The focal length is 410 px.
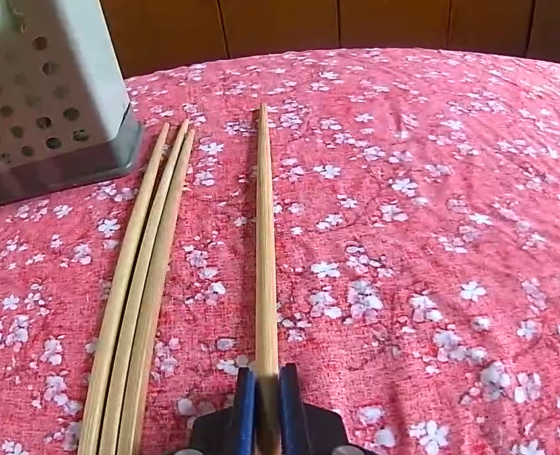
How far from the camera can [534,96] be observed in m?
0.26

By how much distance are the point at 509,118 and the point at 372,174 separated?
0.12 metres

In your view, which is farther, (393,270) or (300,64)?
(300,64)

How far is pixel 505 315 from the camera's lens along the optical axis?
0.13m

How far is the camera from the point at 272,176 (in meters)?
0.20

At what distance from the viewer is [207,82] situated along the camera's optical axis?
0.29 m

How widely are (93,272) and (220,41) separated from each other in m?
1.24

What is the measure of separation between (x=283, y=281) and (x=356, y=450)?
8.5 centimetres

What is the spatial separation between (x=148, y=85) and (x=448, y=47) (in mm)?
1372

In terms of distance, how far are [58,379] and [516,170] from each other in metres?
0.24

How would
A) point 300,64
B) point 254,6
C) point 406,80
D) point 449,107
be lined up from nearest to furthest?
point 449,107 → point 406,80 → point 300,64 → point 254,6

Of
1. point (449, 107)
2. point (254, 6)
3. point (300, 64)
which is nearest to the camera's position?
point (449, 107)

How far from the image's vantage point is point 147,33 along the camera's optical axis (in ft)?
3.82

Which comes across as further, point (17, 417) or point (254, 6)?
point (254, 6)

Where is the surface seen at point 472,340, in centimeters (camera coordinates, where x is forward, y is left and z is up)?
(12.8, -6.8, -3.8)

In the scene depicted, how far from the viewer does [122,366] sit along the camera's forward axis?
129 millimetres

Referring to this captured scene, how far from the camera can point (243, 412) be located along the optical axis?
91 millimetres

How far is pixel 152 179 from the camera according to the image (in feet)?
0.67

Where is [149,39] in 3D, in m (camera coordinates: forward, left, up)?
(1.178, 0.413, 0.622)

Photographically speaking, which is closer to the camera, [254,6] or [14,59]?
[14,59]

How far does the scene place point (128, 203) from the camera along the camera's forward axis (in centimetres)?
19.8

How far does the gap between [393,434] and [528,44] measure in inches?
68.48

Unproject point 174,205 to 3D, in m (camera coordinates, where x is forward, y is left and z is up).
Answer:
(0.187, 0.049, 0.011)
